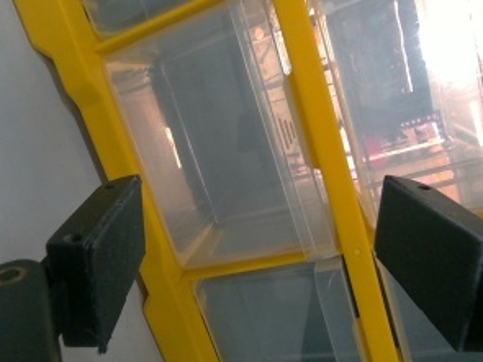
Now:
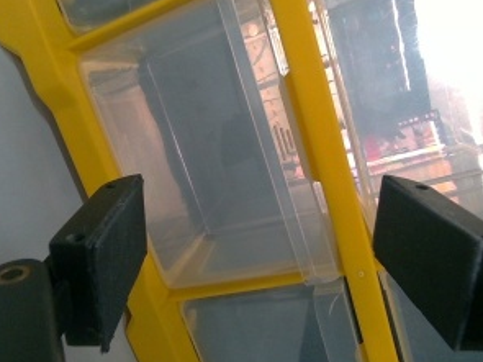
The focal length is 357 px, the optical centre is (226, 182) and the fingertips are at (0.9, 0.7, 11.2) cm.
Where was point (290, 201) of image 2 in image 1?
[295, 192]
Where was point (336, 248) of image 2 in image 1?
[335, 230]
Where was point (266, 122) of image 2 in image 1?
[271, 119]
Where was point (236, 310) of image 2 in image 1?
[244, 289]
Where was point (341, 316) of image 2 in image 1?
[339, 290]
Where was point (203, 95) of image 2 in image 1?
[211, 93]
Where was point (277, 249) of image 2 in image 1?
[280, 234]
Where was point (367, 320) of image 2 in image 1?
[363, 297]
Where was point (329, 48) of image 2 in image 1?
[328, 51]
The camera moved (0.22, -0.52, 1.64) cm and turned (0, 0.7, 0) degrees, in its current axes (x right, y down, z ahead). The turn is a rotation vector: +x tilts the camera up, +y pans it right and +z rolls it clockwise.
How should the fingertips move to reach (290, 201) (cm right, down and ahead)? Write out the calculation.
In image 1: (295, 192)
Lens distortion: small
With the camera's turn undone = (295, 192) rotated by (0, -0.7, 0) degrees = (290, 192)
Disparity in y = 192 - 201 = -9 px, too small to triangulate
Depth by eye: about 14.3 cm
Right of the camera = (x - centre x) * depth / focal length = (290 - 226) * 14.3 / 357 = 2.6 cm
Down from the camera = (y - centre y) * depth / focal length = (201 - 182) * 14.3 / 357 = 0.8 cm
Offset = (right, down, depth) - fingertips = (2.6, 0.8, 14.3) - (0.9, 0.7, 11.2) = (1.7, 0.1, 3.1) cm
Between the fingers? no
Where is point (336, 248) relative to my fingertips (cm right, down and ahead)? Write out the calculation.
In image 1: (335, 230)
Lens distortion: small
With the camera's turn undone = (335, 230) rotated by (0, -0.7, 0) degrees = (330, 230)
Disparity in y = 230 - 248 = -18 px
Pixels from centre = 230 - 182 = 48 px
Depth = (focal length * move down - pixels from centre * move ahead) / disparity = (357 * (-0.52) - 48 * 1.64) / (-18) = (-185.64 - 78.72) / (-18) = -264.36 / (-18) = 14.7 cm
Right of the camera = (x - centre x) * depth / focal length = (336 - 226) * 14.7 / 357 = 4.5 cm
Down from the camera = (y - centre y) * depth / focal length = (248 - 182) * 14.7 / 357 = 2.7 cm
Offset = (right, down, depth) - fingertips = (4.5, 2.7, 14.7) - (0.9, 0.7, 11.2) = (3.6, 2.0, 3.5) cm
Between the fingers? no
